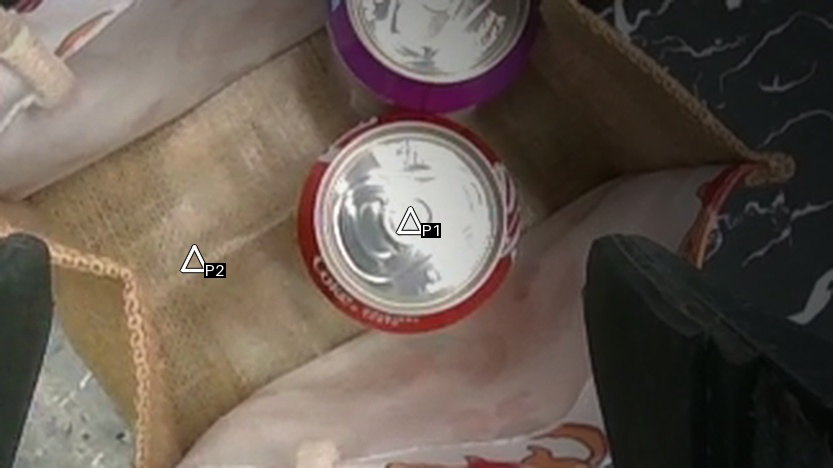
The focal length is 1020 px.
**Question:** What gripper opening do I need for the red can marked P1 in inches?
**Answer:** 2.4

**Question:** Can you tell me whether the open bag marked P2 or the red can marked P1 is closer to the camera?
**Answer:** red can

